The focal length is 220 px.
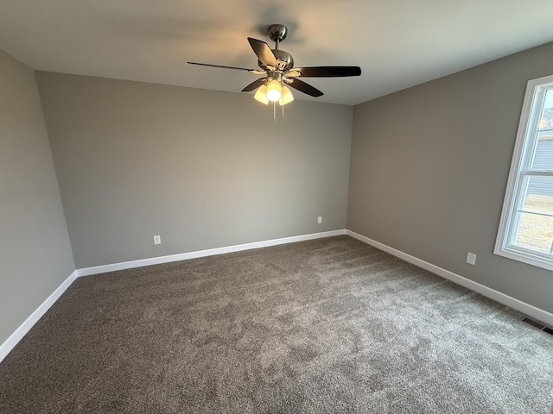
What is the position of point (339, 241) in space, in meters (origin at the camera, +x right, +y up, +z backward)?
(1.13, -0.63, -4.05)

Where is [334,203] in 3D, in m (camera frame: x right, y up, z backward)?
(1.11, 0.07, -4.28)

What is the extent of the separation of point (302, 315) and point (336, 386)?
72 centimetres

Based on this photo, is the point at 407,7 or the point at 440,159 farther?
the point at 440,159

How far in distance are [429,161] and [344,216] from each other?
72.5 inches

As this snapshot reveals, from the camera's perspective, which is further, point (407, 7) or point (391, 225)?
point (391, 225)

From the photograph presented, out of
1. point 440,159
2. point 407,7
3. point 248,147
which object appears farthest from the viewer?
point 248,147

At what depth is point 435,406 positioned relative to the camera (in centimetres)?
134

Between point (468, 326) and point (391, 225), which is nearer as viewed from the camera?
point (468, 326)

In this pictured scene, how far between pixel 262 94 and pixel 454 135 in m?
2.27

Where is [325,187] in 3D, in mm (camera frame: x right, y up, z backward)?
(897, 357, -4133)

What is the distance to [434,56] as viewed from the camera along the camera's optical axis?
2.15 m

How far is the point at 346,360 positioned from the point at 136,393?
142 cm

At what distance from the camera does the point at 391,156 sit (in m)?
3.40

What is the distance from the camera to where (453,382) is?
148 centimetres

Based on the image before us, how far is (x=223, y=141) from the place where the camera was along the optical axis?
10.7 ft

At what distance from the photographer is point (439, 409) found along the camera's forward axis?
4.33ft

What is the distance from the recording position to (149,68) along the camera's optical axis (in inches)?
93.7

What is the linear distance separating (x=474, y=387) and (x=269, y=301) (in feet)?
5.38

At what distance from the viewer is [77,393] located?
55.7 inches

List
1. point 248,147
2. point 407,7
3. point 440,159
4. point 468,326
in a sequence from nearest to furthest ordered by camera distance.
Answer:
point 407,7, point 468,326, point 440,159, point 248,147

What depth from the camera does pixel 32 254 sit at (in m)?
2.11

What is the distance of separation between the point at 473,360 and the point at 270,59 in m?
2.59
